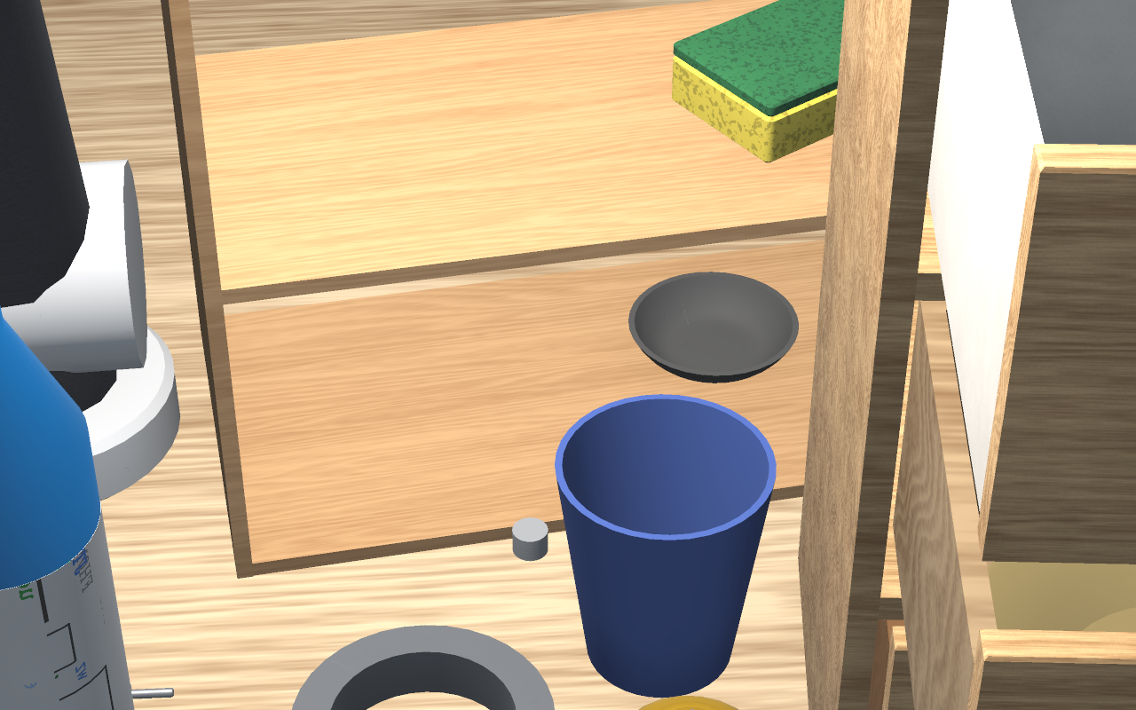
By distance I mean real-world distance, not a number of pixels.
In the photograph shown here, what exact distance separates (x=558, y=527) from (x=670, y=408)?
0.111m

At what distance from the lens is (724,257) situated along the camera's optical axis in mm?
1230

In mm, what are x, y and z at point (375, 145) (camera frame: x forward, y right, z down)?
(1038, -84, -92)

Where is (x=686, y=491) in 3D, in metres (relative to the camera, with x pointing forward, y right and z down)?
(1.010, 0.051, 0.058)

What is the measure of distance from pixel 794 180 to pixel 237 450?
265 mm

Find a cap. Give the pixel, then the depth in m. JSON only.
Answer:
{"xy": [530, 539], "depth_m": 1.054}

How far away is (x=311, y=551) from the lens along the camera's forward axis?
105.5cm

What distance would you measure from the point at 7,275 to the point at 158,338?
137 mm

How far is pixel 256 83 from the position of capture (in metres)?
1.077

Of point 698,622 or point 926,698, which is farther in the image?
point 698,622

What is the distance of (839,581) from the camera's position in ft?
2.838

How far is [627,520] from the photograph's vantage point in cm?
101.6

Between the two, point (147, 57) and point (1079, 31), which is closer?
point (1079, 31)

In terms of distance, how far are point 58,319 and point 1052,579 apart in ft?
1.501

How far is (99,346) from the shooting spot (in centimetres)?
104.6

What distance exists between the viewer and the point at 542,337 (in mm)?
1176

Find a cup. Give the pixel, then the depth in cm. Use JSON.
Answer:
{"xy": [663, 583], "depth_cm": 94.0}

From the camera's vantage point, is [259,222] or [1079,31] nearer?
[1079,31]

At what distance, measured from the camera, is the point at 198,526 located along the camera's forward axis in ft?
3.537
